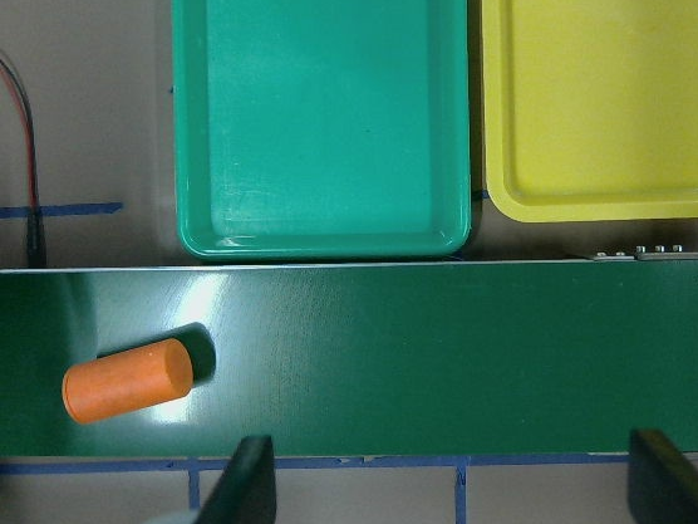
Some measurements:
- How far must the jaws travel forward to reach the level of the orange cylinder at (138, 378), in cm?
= 27.3
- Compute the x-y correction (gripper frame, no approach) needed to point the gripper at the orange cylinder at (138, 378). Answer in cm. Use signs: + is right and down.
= -21.4, 8.2
